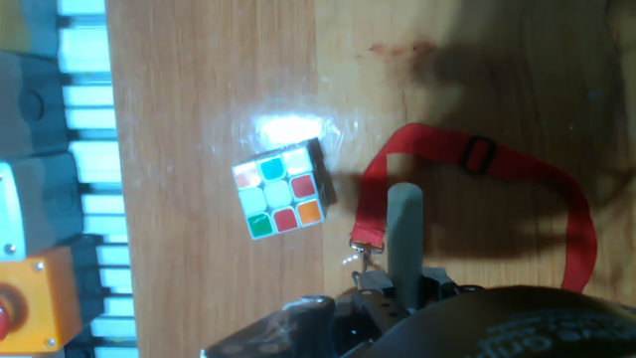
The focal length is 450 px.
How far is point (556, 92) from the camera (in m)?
0.347
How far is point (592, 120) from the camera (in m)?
0.348
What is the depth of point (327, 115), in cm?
35.8
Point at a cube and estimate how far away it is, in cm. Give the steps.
Position in the image: (279, 180)
Endpoints: (273, 151), (294, 229)
Size in pixels = sqrt((294 - 273)^2 + (229 - 151)^2) = 81 px
Real size ≈ 5.6 cm
Depth = focal length * real size / size in pixels = 450 * 5.6 / 81 = 31.1 cm
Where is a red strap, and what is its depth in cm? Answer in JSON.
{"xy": [438, 144], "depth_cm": 35.1}
